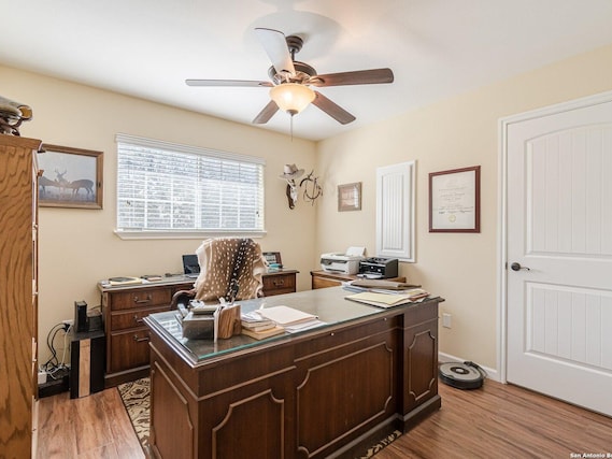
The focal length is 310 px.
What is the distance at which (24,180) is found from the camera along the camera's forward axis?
1279 mm

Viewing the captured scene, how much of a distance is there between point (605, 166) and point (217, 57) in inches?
115

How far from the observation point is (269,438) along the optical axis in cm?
138

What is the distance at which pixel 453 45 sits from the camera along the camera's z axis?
2165 millimetres

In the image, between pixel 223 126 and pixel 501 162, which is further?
pixel 223 126

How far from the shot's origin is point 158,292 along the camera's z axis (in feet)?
9.50

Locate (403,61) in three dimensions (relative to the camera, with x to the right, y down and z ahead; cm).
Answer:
(77, -131, 240)

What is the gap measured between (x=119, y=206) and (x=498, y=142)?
3.59 m

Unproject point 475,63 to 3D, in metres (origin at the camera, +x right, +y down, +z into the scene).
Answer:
(1.34, -1.30, 2.40)

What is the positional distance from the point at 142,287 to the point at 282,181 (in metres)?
2.24

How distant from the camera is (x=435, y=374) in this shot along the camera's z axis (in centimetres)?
222

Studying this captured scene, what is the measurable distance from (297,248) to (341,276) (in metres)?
1.11

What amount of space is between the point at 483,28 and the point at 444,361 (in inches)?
112

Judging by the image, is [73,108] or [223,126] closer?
[73,108]

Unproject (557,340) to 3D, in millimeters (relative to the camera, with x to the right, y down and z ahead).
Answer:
(1961, 861, 2347)

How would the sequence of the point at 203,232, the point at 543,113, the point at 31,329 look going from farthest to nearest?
the point at 203,232
the point at 543,113
the point at 31,329

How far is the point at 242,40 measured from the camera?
218 cm

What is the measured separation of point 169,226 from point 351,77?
2495 millimetres

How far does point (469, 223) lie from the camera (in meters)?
2.88

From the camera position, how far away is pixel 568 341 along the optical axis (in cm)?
229

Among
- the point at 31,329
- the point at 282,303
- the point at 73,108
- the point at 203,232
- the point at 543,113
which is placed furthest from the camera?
the point at 203,232

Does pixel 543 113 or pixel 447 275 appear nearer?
pixel 543 113

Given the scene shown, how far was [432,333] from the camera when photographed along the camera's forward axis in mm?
2163
